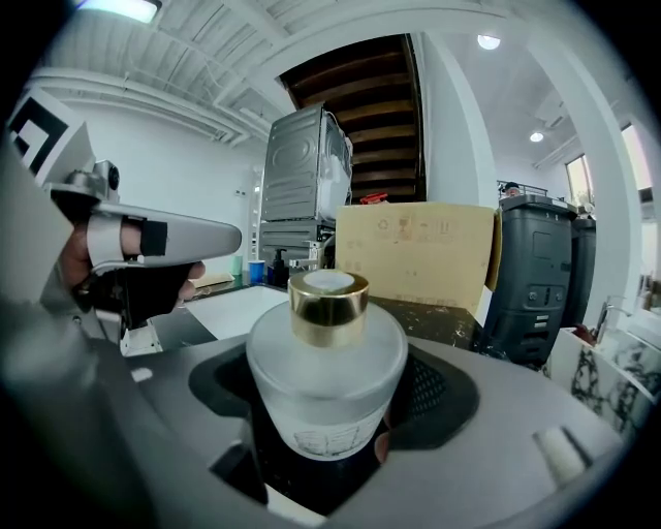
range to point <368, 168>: 198.3 cm.
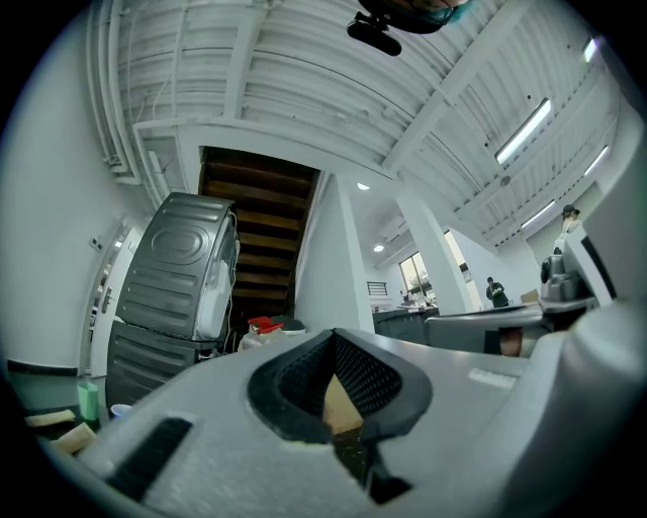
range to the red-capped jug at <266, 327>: 61.6 cm.
